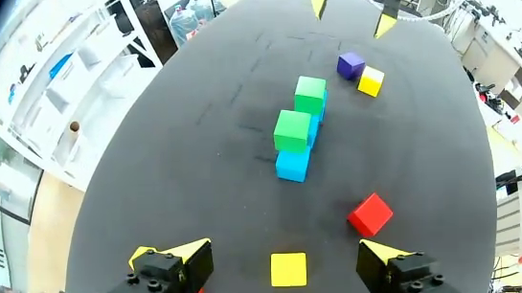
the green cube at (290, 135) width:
0.029 metres.
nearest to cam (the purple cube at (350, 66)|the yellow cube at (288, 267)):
The yellow cube.
